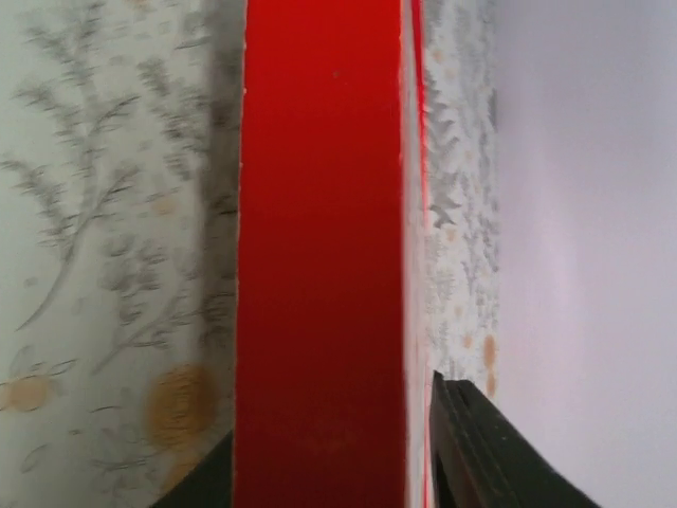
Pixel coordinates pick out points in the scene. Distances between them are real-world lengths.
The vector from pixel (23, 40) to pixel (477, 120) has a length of 46.9 cm.
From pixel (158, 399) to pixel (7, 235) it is 9.3 cm.
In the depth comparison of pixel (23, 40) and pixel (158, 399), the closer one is pixel (23, 40).
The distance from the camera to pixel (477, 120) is 53.9 cm.
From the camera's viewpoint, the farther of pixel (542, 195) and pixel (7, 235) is pixel (542, 195).
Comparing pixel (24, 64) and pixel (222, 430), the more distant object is pixel (222, 430).
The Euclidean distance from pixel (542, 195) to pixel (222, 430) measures 47.0 cm.
